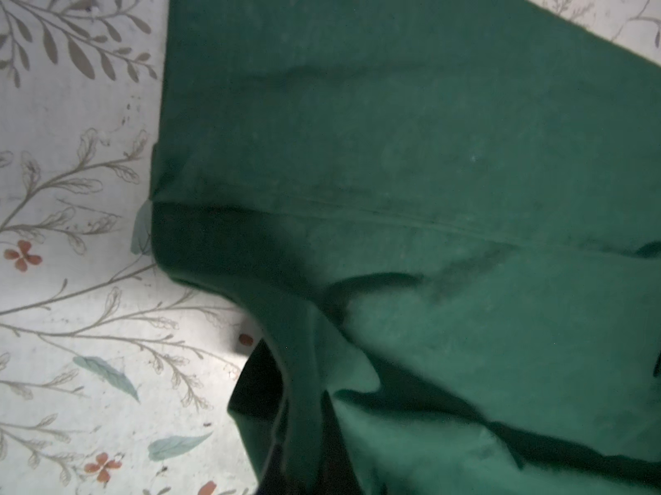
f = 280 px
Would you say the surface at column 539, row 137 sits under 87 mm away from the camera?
no

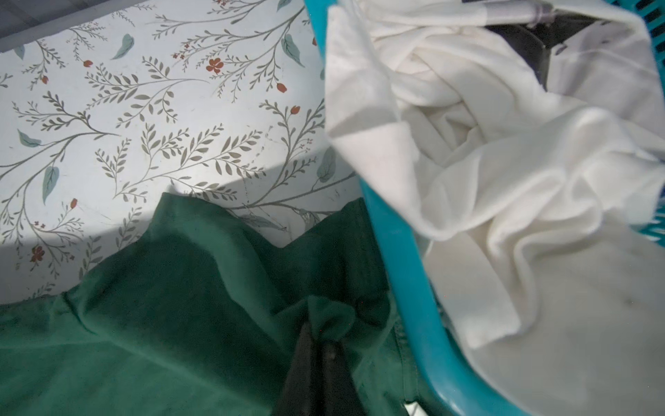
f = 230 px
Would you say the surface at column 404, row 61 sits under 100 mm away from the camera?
no

